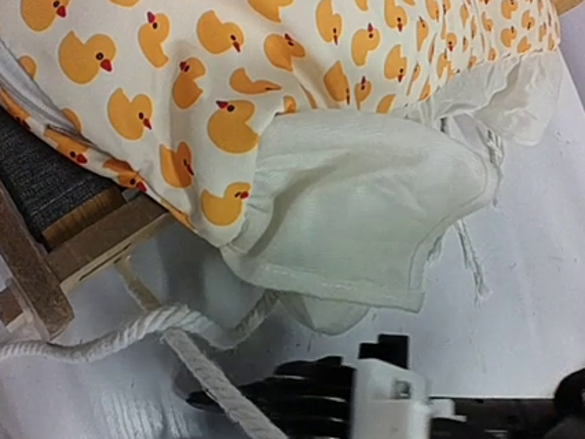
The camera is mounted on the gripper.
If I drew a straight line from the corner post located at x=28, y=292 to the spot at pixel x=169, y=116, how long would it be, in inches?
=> ~2.5 inches
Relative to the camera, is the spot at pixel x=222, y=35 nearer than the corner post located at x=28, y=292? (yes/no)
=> no
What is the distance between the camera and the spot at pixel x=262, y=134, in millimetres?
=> ~126 millimetres
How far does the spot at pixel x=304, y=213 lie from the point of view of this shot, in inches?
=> ~5.6 inches
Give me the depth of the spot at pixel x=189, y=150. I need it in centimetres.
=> ~12.9 centimetres
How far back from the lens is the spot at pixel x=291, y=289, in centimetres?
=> ~14.6 centimetres
